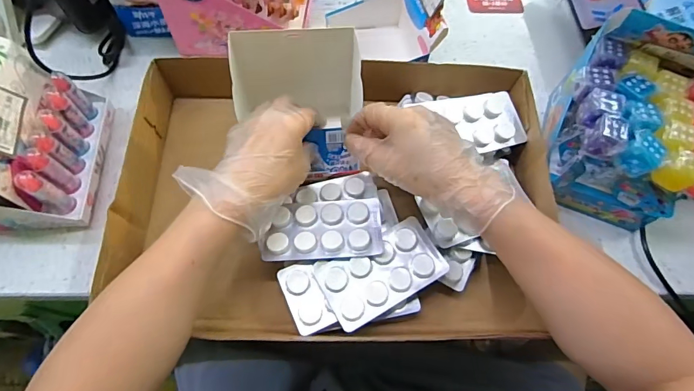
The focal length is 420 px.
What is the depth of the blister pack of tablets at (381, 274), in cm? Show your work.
Opposite edges: (328, 303), (434, 246)
True size ≈ 11.1 cm
Size in pixels = √((434 − 328)² + (303 − 246)²) = 120 px
Distance = focal length × true size ÷ size in pixels = 420 × 11.1 ÷ 120 = 38.9 cm
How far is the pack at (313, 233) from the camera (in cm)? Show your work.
Opposite edges: (258, 242), (382, 233)
True size ≈ 11.9 cm
Size in pixels = √((382 − 258)² + (242 − 233)²) = 124 px
Distance = focal length × true size ÷ size in pixels = 420 × 11.9 ÷ 124 = 40.3 cm
